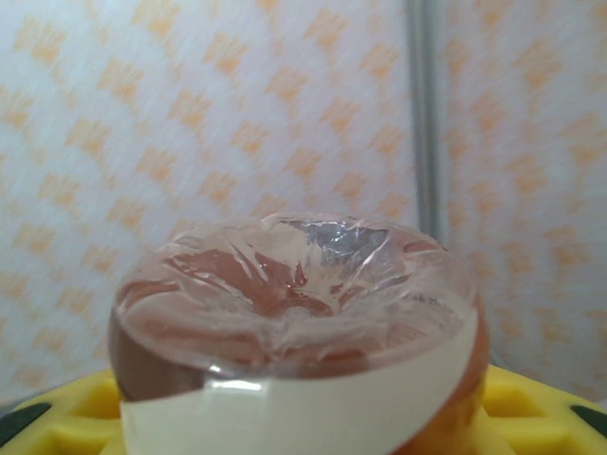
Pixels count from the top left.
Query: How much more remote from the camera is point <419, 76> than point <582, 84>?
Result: 0.223 m
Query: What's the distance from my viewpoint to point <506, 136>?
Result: 0.444 m
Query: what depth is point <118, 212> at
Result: 0.568 m
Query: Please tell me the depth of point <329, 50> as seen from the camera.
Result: 0.529 m
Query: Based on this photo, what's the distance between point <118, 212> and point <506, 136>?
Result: 0.553 m
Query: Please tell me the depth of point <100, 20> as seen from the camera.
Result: 0.455 m
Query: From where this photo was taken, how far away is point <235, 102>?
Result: 0.534 m
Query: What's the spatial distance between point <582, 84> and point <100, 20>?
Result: 0.535 m
